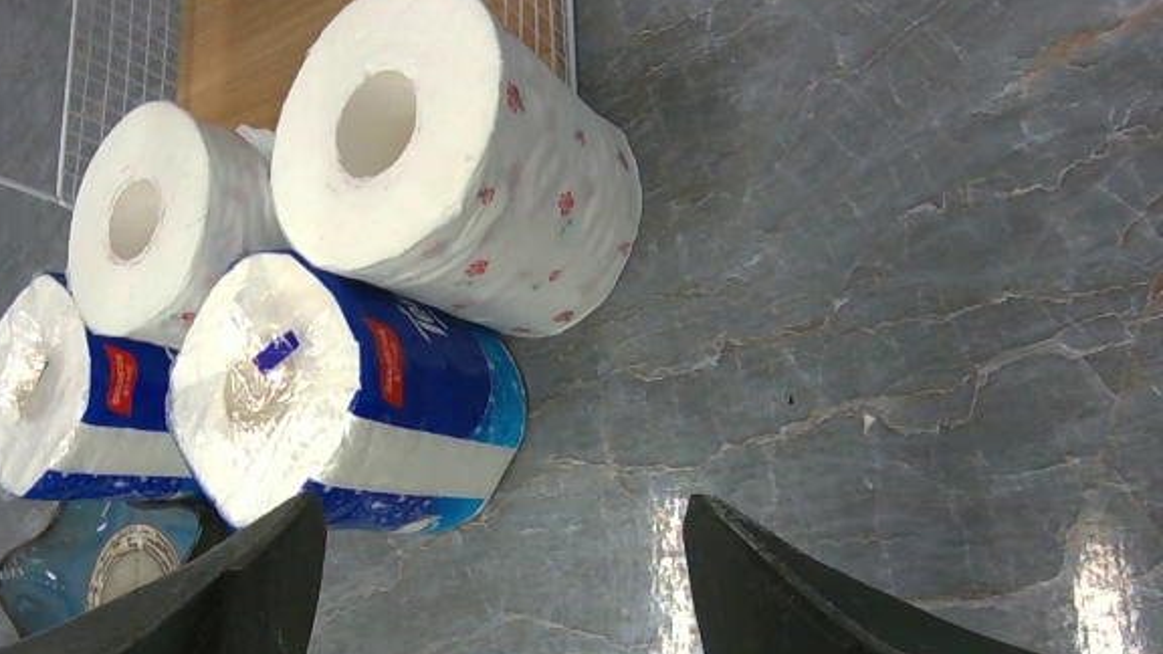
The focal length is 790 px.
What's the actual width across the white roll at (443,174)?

The true width of the white roll at (443,174) is 9.6 cm.

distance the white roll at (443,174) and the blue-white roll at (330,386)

The actual distance between the white roll at (443,174) and the blue-white roll at (330,386) is close to 8.3 cm.

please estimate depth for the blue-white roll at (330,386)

The photo places the blue-white roll at (330,386) at a depth of 27.7 cm.

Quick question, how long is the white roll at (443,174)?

In the real world, the longest dimension of the white roll at (443,174) is about 14.9 cm.

